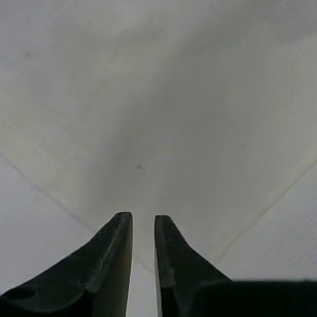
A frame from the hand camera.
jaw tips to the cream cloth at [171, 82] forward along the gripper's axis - 3.7 in.
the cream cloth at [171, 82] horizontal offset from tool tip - Right: 0.5 in.
